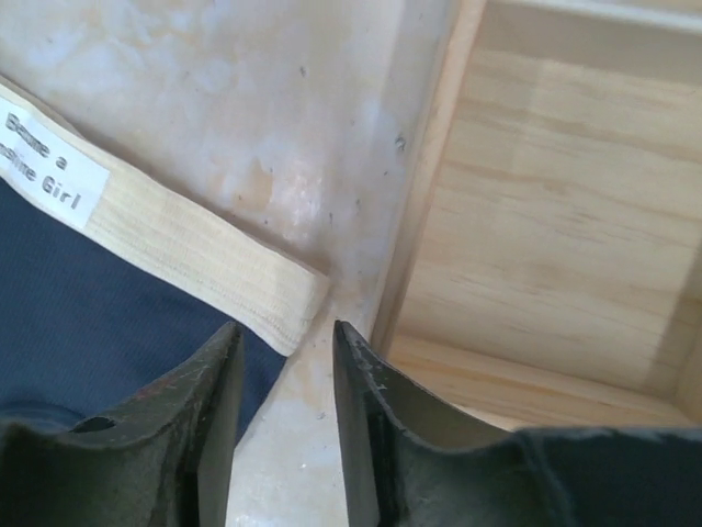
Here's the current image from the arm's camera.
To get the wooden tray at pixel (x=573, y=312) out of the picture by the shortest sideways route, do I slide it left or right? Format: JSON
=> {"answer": "right"}
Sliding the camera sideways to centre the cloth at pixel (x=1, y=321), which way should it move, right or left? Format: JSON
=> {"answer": "left"}
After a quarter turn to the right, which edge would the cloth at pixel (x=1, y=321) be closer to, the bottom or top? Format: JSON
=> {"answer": "top"}
